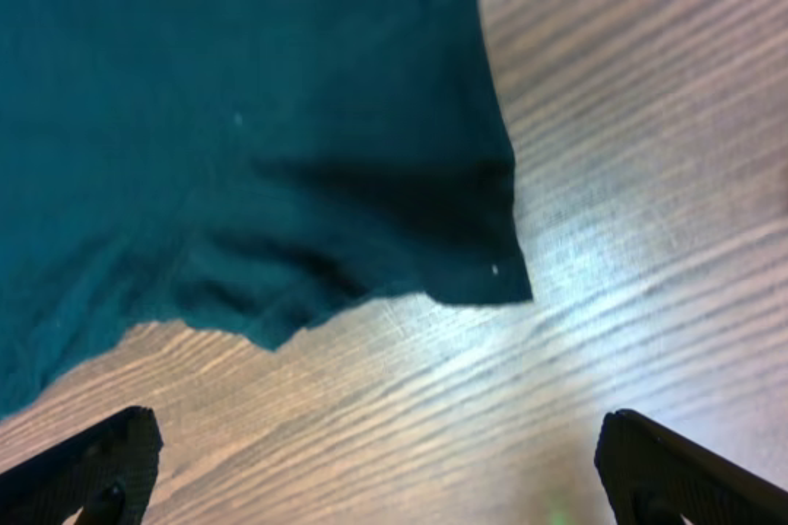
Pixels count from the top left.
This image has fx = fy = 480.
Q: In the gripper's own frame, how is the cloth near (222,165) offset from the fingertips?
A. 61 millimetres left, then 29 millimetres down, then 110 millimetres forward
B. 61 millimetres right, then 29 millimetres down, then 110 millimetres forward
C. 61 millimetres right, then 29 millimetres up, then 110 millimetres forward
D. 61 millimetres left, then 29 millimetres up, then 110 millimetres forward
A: D
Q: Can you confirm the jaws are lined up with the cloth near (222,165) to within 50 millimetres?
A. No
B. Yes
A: A
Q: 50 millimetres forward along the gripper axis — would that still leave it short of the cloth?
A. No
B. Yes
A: B
